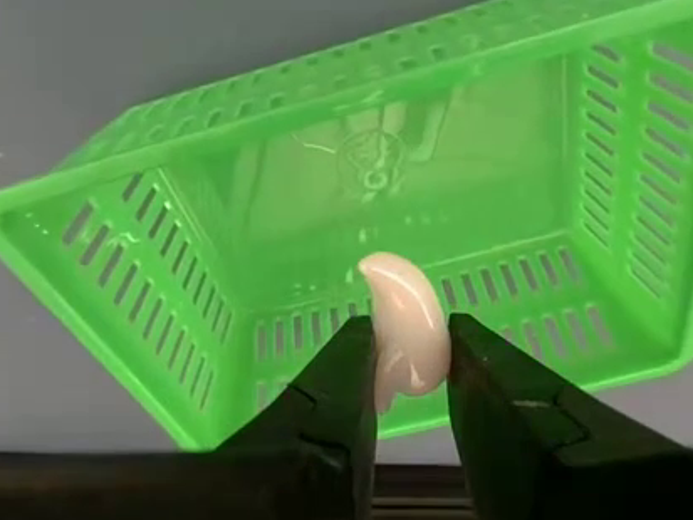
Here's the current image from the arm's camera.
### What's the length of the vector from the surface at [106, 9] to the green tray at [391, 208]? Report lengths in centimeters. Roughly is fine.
approx. 10 cm

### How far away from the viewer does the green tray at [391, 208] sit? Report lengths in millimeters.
approx. 176 mm

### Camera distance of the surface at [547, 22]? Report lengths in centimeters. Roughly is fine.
approx. 10 cm

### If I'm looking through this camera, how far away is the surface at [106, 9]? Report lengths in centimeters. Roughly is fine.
approx. 13 cm

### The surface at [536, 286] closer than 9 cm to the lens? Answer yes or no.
no

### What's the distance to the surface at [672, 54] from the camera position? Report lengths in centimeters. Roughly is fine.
approx. 12 cm

